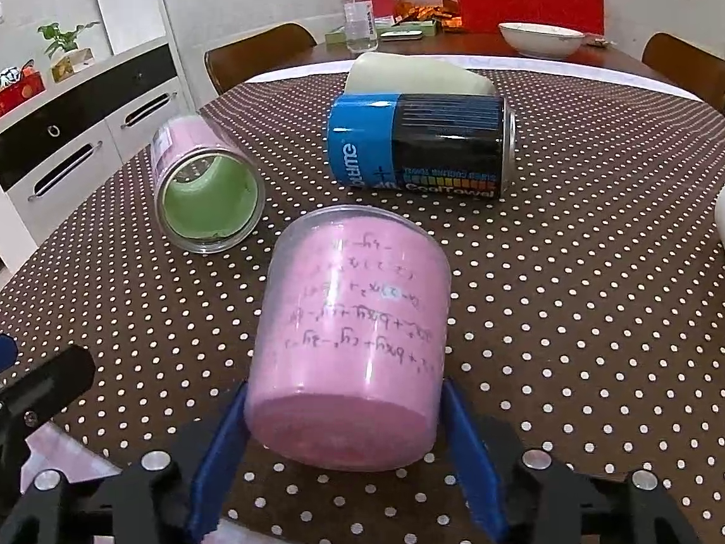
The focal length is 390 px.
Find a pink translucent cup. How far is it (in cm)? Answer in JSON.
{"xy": [345, 376], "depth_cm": 9.5}
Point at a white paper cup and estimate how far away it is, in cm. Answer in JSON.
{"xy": [374, 71], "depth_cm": 26.6}
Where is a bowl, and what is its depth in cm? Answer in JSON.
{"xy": [535, 39], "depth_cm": 52.7}
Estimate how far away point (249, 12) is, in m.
1.12
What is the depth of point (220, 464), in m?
0.08
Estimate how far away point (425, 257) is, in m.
0.12
